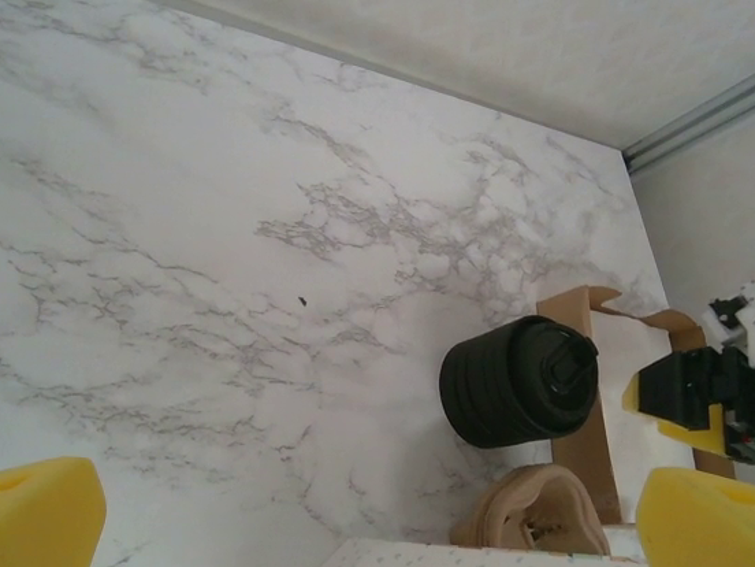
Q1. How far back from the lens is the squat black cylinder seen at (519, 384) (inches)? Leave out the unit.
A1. 14.2

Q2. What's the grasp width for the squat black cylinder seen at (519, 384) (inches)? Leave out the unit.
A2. 4.5

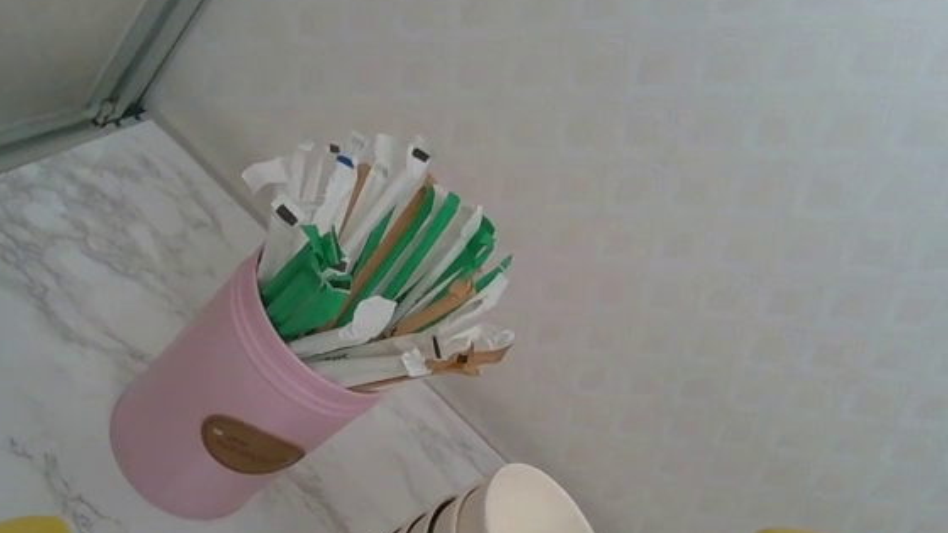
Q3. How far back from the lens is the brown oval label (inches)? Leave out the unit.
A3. 13.7

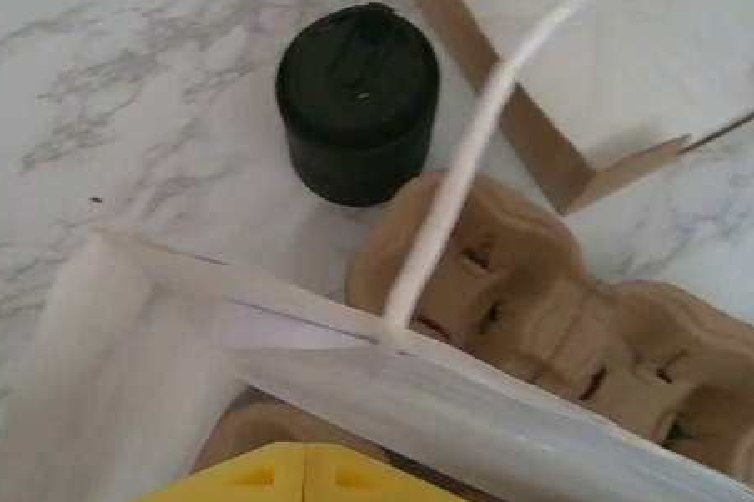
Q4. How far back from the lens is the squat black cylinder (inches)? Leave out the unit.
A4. 13.2

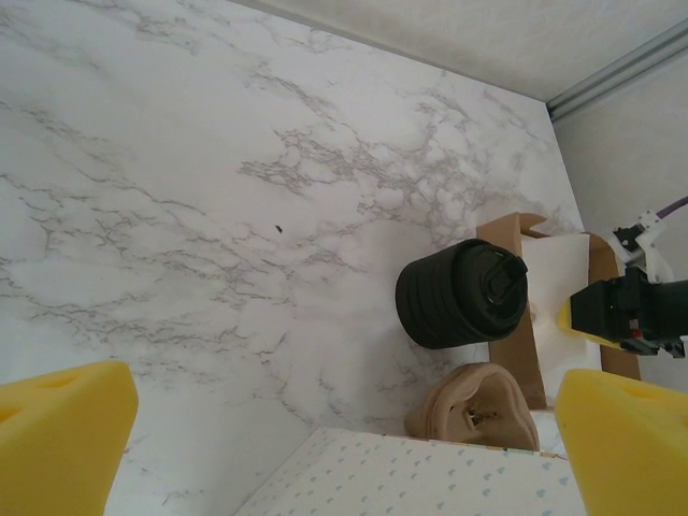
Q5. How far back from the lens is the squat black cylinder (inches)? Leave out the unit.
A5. 13.3

